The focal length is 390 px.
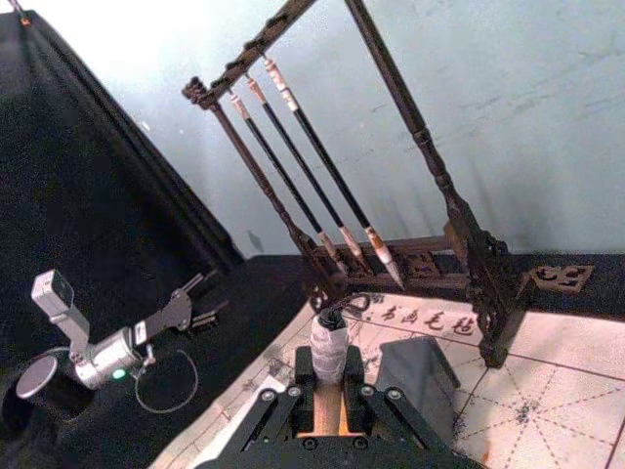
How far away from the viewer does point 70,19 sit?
891 mm

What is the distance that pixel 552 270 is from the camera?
0.385 metres

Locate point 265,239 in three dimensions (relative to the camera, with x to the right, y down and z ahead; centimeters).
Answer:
(-11.4, 1.3, 97.4)

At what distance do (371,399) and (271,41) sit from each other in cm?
31.3

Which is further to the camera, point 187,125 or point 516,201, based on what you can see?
point 187,125

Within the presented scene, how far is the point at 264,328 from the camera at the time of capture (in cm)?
66.2

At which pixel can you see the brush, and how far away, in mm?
(329, 344), 133 mm

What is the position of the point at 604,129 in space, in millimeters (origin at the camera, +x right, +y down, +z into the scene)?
(238, -85, 309)

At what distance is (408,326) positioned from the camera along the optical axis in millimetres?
442

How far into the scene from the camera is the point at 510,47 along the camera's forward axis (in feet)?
1.042

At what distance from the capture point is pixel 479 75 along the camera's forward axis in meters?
0.349

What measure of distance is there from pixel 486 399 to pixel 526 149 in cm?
23.1

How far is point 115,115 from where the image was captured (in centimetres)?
103.2

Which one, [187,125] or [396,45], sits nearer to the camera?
[396,45]

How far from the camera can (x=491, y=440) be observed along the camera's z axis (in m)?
0.279

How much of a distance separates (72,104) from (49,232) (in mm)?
340

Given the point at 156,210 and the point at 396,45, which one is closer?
the point at 396,45

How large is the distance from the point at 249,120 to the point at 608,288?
1.243 feet
